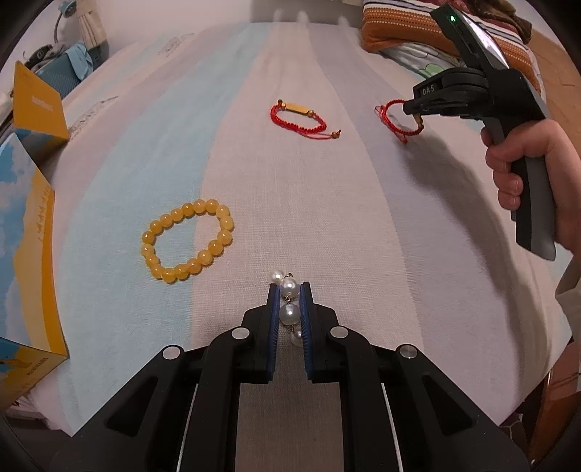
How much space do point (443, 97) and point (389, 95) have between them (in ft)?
0.835

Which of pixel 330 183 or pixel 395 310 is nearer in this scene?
pixel 395 310

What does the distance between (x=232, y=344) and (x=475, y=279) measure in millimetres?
198

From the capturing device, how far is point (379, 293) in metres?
0.136

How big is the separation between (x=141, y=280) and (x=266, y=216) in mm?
103

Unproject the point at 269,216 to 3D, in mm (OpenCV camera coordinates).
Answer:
(-14, -16, 159)

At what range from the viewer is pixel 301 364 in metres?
0.113

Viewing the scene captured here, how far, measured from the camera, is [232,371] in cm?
5.7

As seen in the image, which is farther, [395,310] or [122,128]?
[122,128]

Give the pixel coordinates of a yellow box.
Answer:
(25, 236)

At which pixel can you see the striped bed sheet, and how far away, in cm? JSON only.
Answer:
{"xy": [363, 218], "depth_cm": 16.4}

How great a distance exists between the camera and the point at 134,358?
0.105 metres

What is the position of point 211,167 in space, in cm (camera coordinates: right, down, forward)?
(-6.8, -6.3, 18.2)

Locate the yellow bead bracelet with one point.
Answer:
[187, 245]

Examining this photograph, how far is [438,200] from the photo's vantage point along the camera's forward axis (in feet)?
0.594

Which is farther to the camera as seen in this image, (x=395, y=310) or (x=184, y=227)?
(x=184, y=227)

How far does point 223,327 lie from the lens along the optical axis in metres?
0.122

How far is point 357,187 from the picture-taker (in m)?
0.178

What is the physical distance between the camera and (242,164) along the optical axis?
0.604 ft

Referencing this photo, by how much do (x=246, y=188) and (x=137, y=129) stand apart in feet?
0.689

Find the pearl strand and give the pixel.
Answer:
(289, 307)
